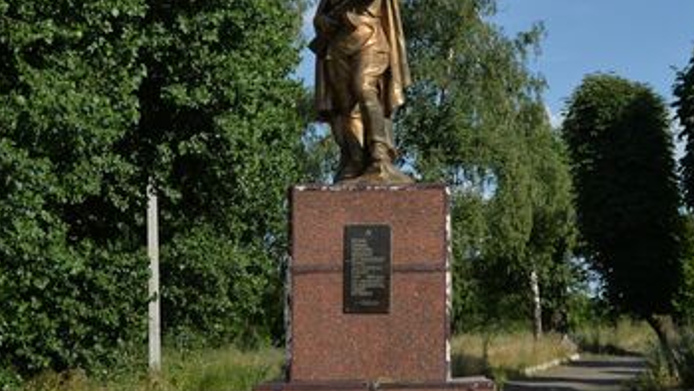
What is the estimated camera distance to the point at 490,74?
128ft

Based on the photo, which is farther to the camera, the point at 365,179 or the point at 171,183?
the point at 171,183

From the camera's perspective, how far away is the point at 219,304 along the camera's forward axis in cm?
3399

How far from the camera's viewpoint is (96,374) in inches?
985

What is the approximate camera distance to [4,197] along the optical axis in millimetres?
17661

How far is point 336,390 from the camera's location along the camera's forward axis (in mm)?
13014

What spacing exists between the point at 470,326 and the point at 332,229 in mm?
47864

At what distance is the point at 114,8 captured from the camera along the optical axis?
20.1 m

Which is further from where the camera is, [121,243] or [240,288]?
[240,288]

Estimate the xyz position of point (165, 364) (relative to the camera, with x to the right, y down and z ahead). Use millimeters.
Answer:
(-3681, 3419, 27449)

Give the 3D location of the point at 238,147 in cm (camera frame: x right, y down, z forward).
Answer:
(-190, -84, 2382)

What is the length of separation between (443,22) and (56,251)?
21.3 meters

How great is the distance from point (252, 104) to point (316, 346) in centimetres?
1058

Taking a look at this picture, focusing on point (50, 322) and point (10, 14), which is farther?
point (50, 322)

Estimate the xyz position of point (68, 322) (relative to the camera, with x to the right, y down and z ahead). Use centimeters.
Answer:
(-508, 231, 2467)

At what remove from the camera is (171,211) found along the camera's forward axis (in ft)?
90.0

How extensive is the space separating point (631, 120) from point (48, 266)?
64.4ft

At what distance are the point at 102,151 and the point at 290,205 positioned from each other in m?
8.27

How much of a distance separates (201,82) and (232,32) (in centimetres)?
104

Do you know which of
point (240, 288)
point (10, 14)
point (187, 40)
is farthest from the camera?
point (240, 288)

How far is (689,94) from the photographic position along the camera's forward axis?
31.3 metres

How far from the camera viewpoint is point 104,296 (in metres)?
25.2

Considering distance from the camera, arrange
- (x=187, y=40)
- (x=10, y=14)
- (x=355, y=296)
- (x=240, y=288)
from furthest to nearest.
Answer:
1. (x=240, y=288)
2. (x=187, y=40)
3. (x=10, y=14)
4. (x=355, y=296)
